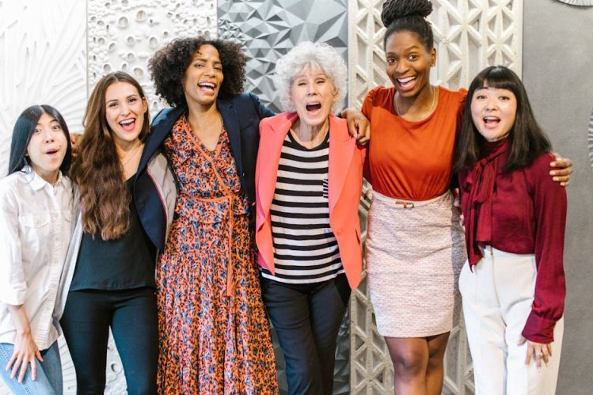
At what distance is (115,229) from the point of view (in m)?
2.40

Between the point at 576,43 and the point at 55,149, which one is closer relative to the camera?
the point at 55,149

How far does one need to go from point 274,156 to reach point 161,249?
62cm

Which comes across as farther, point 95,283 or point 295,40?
point 295,40

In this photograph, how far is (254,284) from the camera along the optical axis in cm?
260

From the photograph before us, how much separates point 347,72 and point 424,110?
741mm

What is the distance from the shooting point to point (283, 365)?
129 inches

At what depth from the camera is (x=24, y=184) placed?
7.56 feet

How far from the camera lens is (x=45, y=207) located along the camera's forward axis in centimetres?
234

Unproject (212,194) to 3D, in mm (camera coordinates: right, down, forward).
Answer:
(-362, -14, 2552)

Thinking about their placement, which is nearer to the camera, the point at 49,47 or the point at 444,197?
the point at 444,197

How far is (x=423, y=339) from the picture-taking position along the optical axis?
2556 millimetres

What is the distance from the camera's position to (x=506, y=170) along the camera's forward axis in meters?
2.22

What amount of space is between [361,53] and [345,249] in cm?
123

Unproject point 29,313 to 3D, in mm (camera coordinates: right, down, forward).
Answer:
(-1054, 456, 2326)

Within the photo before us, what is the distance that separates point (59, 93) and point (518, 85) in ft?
7.74

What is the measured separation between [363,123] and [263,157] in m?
0.46

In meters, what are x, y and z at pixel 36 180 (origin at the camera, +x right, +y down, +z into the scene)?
(-1.03, -0.07, 2.33)

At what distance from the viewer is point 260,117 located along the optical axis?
8.83ft

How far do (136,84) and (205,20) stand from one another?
32.3 inches

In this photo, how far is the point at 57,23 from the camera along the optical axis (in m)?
3.22
